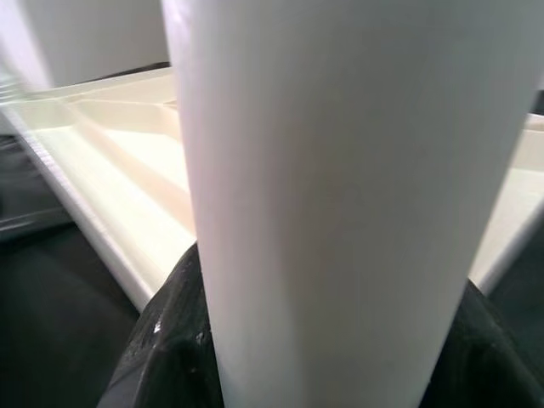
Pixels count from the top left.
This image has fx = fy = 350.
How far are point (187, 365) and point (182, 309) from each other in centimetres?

roughly 0.9 centimeters

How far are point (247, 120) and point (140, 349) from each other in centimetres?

roughly 4.2 centimeters

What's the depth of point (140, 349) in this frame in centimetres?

roughly 5.7 centimeters

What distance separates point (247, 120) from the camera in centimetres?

roughly 5.0 centimeters

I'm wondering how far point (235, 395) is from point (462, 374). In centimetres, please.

roughly 4.0 centimeters

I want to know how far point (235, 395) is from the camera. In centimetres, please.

roughly 6.2 centimeters

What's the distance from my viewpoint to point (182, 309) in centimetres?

roughly 6.0 centimeters

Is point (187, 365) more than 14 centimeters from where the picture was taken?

no

